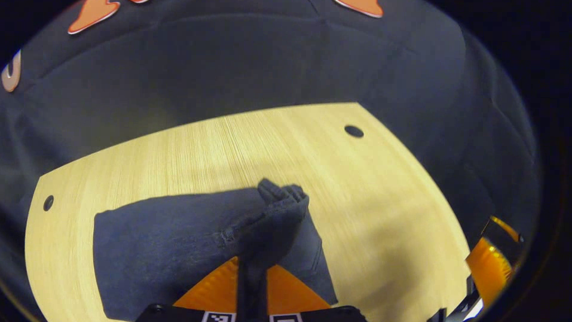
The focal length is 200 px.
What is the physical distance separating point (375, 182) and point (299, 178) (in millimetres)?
163

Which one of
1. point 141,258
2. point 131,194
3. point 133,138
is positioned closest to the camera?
point 141,258

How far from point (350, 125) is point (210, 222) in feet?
1.438

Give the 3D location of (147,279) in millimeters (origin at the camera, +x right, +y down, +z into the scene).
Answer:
(-178, 177, 156)

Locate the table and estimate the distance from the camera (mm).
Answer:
[385,203], 328 mm

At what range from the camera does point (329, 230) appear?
27.7cm

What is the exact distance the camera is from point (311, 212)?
11.69 inches

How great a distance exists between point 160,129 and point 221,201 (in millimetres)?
302

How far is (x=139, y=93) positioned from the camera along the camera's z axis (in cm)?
30.0

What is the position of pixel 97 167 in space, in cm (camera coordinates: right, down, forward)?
(-45.6, -0.2, 29.8)

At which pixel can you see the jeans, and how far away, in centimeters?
[170, 251], 19.5 centimeters

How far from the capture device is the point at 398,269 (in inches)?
9.21

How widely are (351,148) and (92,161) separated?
0.660 m

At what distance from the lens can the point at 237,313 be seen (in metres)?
0.066

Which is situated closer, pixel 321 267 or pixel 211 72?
pixel 321 267

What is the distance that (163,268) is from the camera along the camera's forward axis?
175 millimetres

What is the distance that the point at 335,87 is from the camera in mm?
501

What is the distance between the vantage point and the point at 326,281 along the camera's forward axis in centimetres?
20.7

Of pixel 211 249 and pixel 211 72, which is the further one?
pixel 211 72
